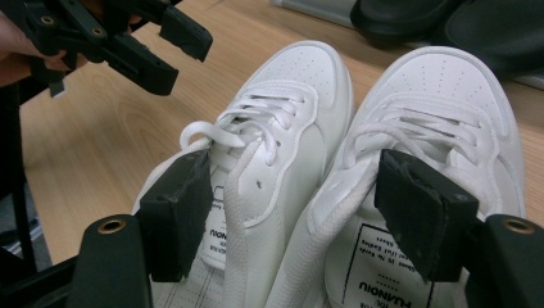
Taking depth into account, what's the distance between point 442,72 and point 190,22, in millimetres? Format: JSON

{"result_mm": 178}

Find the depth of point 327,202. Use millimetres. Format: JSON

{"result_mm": 113}

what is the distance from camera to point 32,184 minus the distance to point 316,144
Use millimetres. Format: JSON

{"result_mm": 132}

